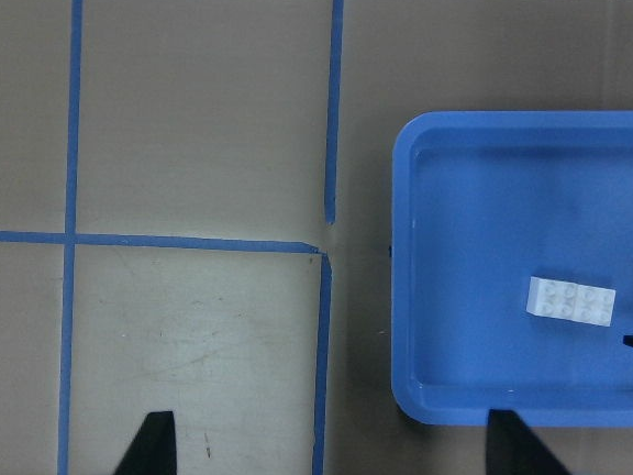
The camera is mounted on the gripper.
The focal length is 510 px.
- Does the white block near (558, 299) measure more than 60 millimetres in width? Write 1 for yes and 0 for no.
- 0
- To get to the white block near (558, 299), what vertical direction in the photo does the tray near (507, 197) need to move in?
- Down
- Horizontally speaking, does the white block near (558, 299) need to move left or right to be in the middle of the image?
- Left
